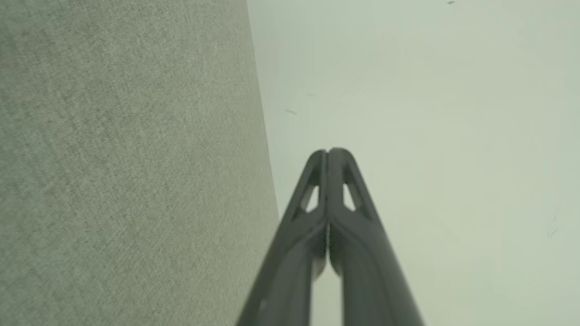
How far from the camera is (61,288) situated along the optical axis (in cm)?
18.7

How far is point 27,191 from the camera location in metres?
0.169

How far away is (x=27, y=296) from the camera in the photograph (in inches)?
6.70

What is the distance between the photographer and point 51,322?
0.182 m

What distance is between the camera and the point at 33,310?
17.3 cm
